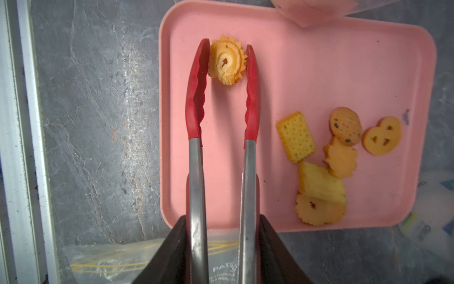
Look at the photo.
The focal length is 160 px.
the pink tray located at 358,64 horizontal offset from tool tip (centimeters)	15.5 right
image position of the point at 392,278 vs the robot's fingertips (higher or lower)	lower
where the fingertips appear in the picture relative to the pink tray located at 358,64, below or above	below
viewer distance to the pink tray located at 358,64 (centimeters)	18.4
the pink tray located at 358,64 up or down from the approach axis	up
